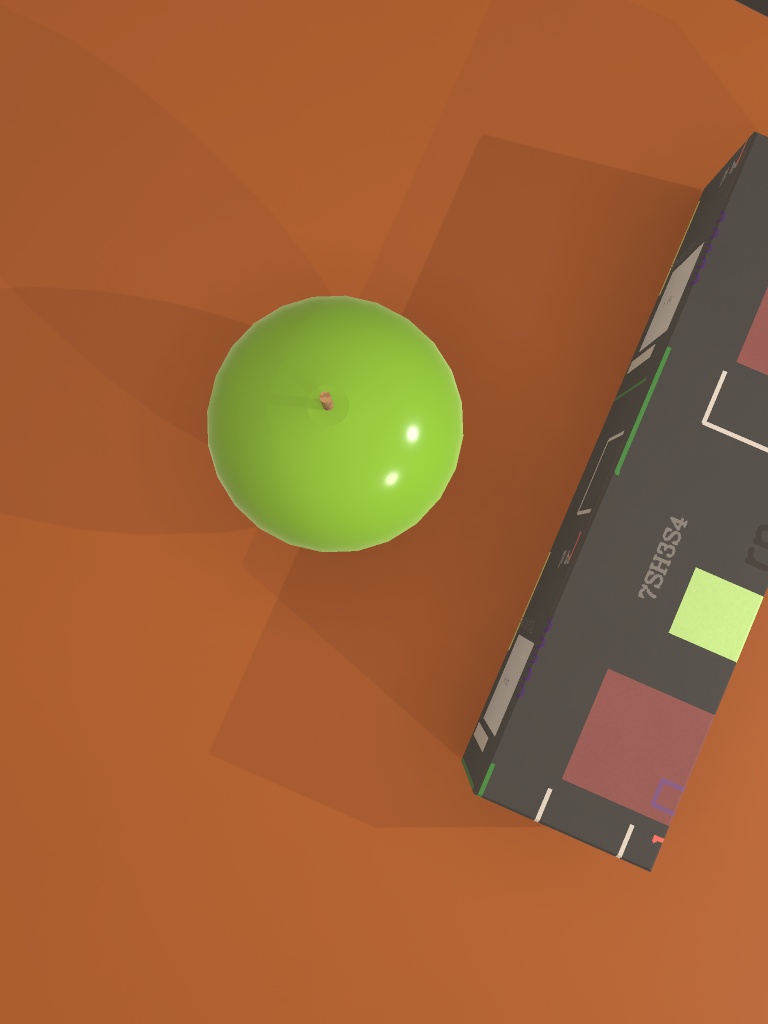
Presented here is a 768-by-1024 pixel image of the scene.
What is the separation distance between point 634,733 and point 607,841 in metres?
0.028

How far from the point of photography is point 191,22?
258mm

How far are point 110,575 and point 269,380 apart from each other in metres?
0.094

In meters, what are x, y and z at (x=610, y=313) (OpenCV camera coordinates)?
(0.070, -0.061, 0.254)

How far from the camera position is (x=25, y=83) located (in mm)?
257

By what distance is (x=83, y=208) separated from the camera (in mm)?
255

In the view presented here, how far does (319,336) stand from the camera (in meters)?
0.194

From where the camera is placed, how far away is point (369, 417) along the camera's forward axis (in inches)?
7.50

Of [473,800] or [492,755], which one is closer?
[492,755]

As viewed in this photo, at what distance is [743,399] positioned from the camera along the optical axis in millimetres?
216

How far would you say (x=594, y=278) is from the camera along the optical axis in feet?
0.834

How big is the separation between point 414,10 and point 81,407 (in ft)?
0.530

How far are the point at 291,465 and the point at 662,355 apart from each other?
0.336ft

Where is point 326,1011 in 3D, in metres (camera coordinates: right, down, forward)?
(-0.017, 0.147, 0.243)

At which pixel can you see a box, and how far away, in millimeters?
(649, 556), 214 millimeters

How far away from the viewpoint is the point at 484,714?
241 mm

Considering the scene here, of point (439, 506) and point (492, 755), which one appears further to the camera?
point (439, 506)

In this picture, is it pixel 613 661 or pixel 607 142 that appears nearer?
pixel 613 661
